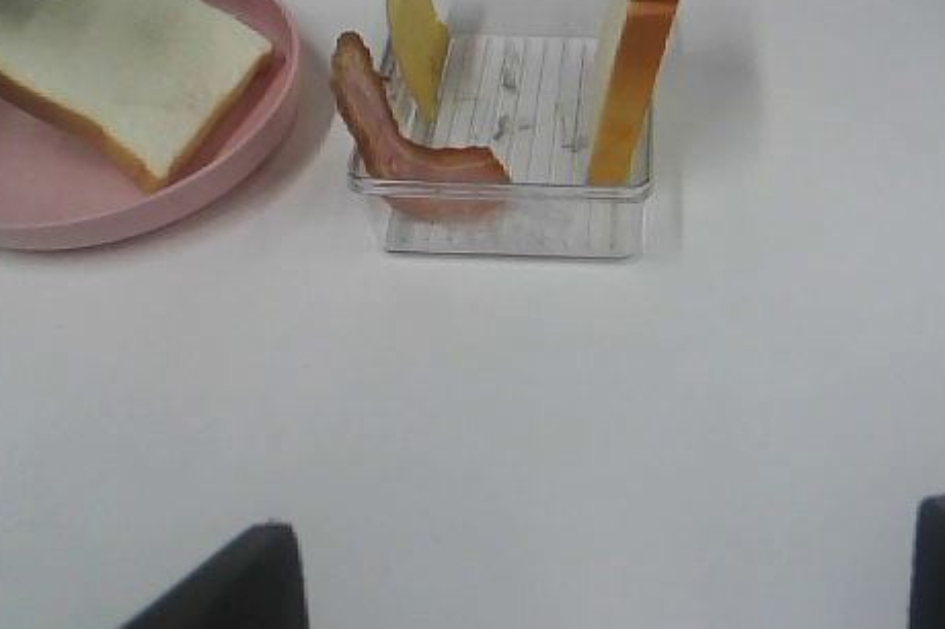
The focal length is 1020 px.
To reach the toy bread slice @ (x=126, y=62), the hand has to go left.
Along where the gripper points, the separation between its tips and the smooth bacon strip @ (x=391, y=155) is 34.6 cm.
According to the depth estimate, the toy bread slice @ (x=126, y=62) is 48.4 cm from the camera.
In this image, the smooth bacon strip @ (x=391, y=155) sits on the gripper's left.
